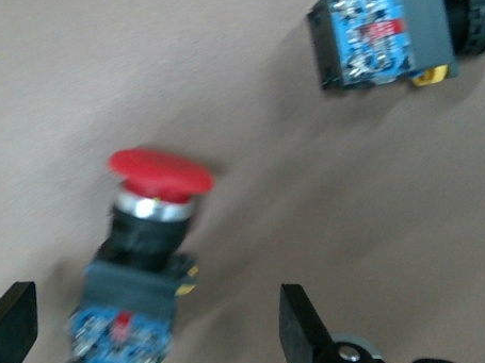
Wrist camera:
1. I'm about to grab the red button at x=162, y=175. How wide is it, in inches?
0.6 in
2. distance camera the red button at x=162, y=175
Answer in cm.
14.0 cm
